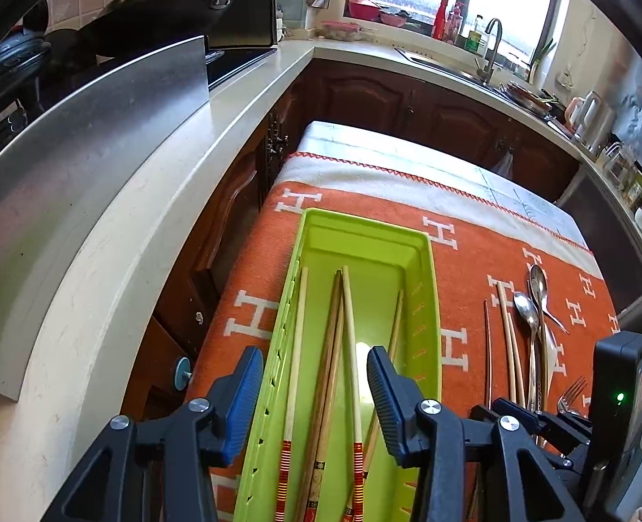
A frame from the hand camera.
Relative to the camera, the point at (334,197) sits at a depth of thirty-three centimetres.
From the viewpoint of this photo, the green tray seen at (431,303) is twenty centimetres away.
Comparing how far the point at (368,500) and the point at (468,374) are from the camera, the farther is the point at (468,374).
The distance from the camera to the point at (222,242) is thirty-four centimetres.
In this image, the depth of the point at (249,222) is roughly forty-four centimetres.
The direct distance between the point at (222,242) and the green tray seen at (431,303) works out to twenty-six centimetres.
Out of the point at (271,54) and the point at (324,452), the one further from the camera is the point at (271,54).
